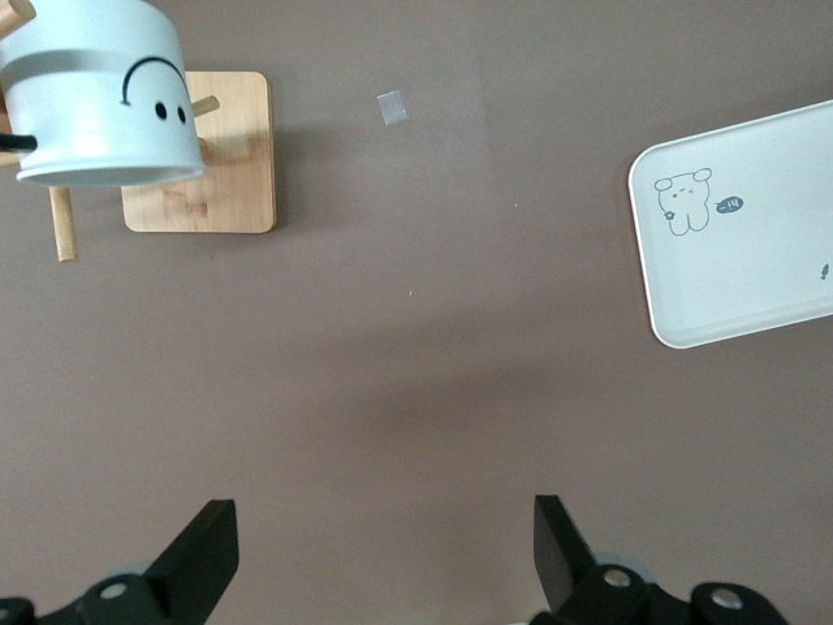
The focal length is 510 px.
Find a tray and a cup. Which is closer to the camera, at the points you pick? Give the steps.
Tray: at (733, 202), depth ~ 51.7 cm
Cup: at (94, 85), depth ~ 23.8 cm
Depths: 23.8 < 51.7
Closer to the camera: cup
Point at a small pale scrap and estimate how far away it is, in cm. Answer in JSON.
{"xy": [392, 104], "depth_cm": 50.8}
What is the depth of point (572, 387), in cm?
56.1
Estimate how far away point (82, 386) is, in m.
0.575
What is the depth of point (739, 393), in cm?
55.8
